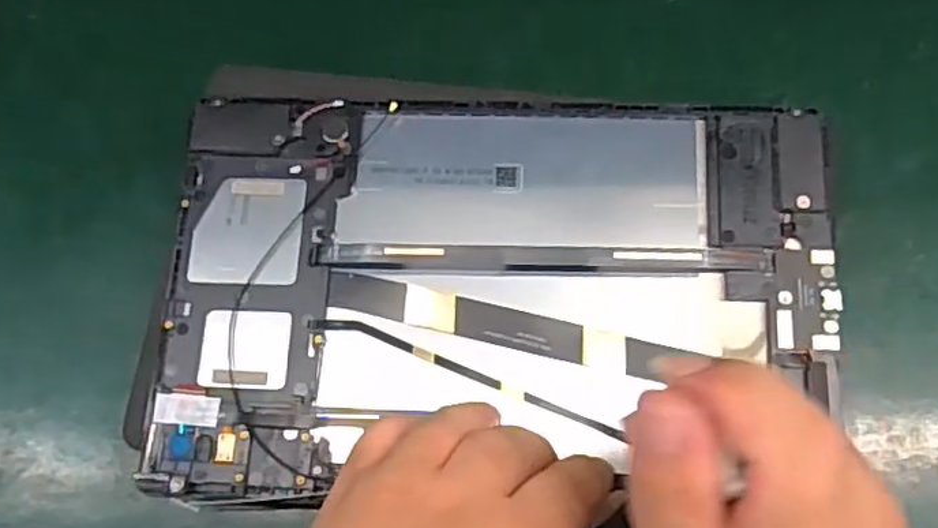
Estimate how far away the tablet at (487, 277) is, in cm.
28.2
